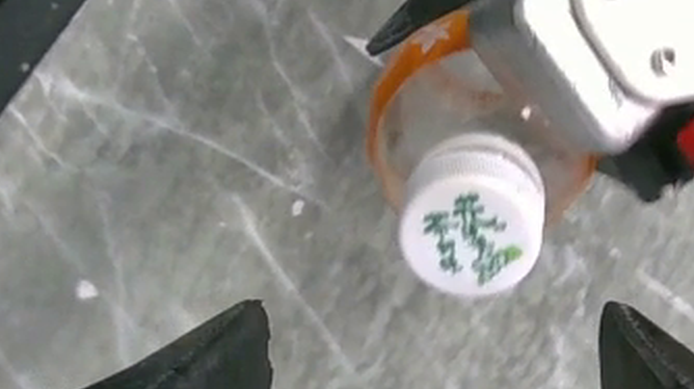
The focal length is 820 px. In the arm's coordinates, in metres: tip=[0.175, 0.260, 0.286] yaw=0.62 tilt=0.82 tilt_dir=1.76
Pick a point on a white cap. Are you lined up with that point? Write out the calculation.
White cap: pixel (474, 196)
Going straight down, the gripper lands at: (225, 181)
Gap right in the picture ≈ 0.013 m
Gap up in the picture ≈ 0.022 m
Picture right, in the arm's axes = (cos(yaw), sin(yaw)) = (cos(0.62), sin(0.62)) = (0.814, 0.581)
Picture up, in the arm's axes = (-sin(yaw), cos(yaw)) = (-0.581, 0.814)
Move = gap right * picture right + gap up * picture up = 0.013 * (0.814, 0.581) + 0.022 * (-0.581, 0.814) = (-0.002, 0.025) m
Goal = tip + move = (0.175, 0.260) + (-0.002, 0.025) = (0.173, 0.285) m
Distance to move = sqrt((-0.002)^2 + 0.025^2) = 0.025 m
Lined up (within 0.02 m)? 0.025 >= 0.02, so no
